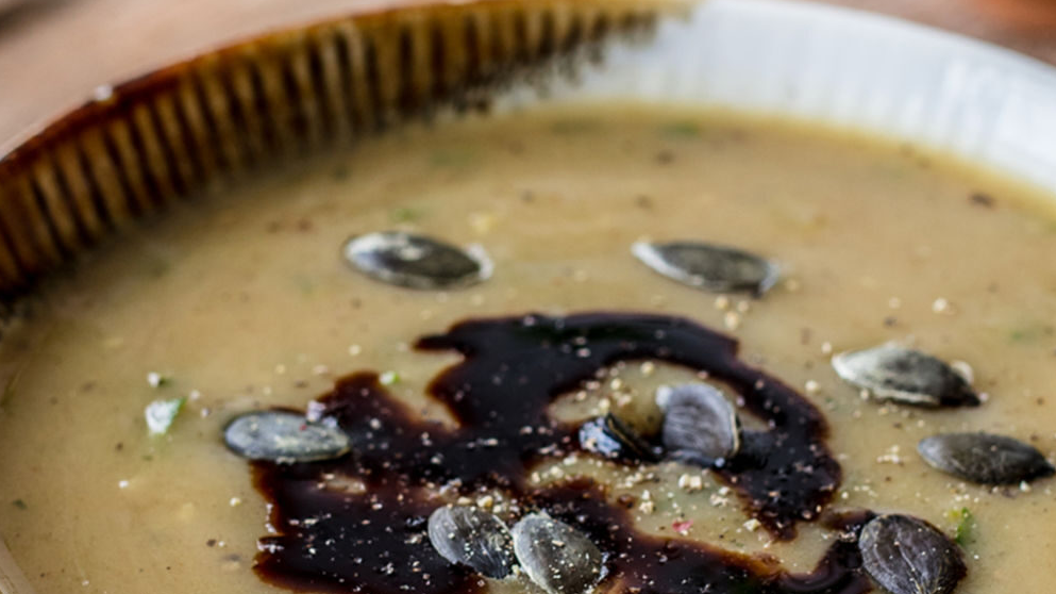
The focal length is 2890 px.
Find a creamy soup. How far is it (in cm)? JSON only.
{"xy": [576, 388], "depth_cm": 30.6}
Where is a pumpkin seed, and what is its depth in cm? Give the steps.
Pixel: (904, 377)
Edges: (832, 360), (977, 394)
Size in pixels = sqrt((977 - 832)**2 + (394 - 360)**2) = 149 px
True size ~ 1.6 cm
Distance from the camera = focal length * true size / size in pixels = 2890 * 1.6 / 149 = 31.0 cm
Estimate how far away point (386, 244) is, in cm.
32.7
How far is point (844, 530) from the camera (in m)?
0.284
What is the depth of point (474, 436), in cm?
29.8
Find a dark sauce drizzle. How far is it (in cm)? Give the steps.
Pixel: (516, 438)
Edges: (254, 462), (856, 529)
Size in pixels = sqrt((856 - 254)**2 + (529 - 462)**2) = 606 px
True size ~ 6.0 cm
Distance from the camera = focal length * true size / size in pixels = 2890 * 6.0 / 606 = 28.6 cm
